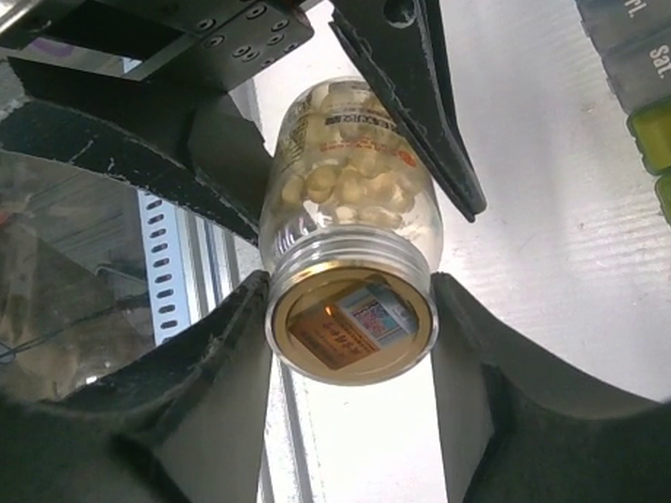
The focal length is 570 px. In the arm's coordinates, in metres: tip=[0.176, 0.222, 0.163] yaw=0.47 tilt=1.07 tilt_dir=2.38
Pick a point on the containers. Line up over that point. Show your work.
Containers: pixel (649, 45)
Spot straight below the gripper: (512, 277)
Error right in the image ~ 0.065 m
Error up in the image ~ 0.095 m
Image right, in the arm's axes = (cos(yaw), sin(yaw)) = (cos(0.47), sin(0.47)) = (0.892, 0.453)
Image up, in the arm's axes = (-sin(yaw), cos(yaw)) = (-0.453, 0.892)
Move = error right * image right + error up * image up = 0.065 * (0.892, 0.453) + 0.095 * (-0.453, 0.892) = (0.015, 0.114) m
New position = tip + move = (0.176, 0.222) + (0.015, 0.114) = (0.191, 0.336) m
Distance to move = sqrt(0.015**2 + 0.114**2) = 0.115 m
Lined up already (within 0.02 m)? 0.115 >= 0.02, so no
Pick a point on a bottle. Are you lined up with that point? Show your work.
Bottle: pixel (352, 235)
Spot straight below the gripper: (512, 277)
Error right in the image ~ 0.013 m, ignoring height (the point only appears left of the landing spot because of the viewpoint)
Error up in the image ~ 0.012 m
Image right, in the arm's axes = (cos(yaw), sin(yaw)) = (cos(0.47), sin(0.47)) = (0.892, 0.453)
Image up, in the arm's axes = (-sin(yaw), cos(yaw)) = (-0.453, 0.892)
Move = error right * image right + error up * image up = 0.013 * (0.892, 0.453) + 0.012 * (-0.453, 0.892) = (0.006, 0.017) m
New position = tip + move = (0.176, 0.222) + (0.006, 0.017) = (0.182, 0.239) m
Distance to move = sqrt(0.006**2 + 0.017**2) = 0.018 m
Lined up (within 0.02 m)? 0.018 < 0.02, so yes
